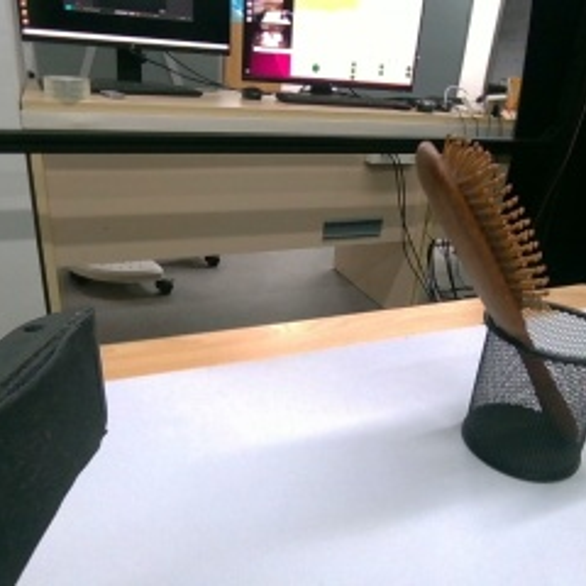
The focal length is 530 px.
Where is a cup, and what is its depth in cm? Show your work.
Position in the image: (516, 435)
Edge pixels: (520, 476), (557, 307)
Apparent size = sqrt((557 - 520)^2 + (476 - 307)^2) = 173 px
True size ≈ 12.3 cm
Depth = focal length * true size / apparent size = 530 * 12.3 / 173 = 37.7 cm
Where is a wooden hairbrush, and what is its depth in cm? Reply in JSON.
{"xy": [479, 213], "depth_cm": 29.3}
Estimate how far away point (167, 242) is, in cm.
149.7
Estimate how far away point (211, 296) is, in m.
2.00
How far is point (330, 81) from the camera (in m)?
1.80
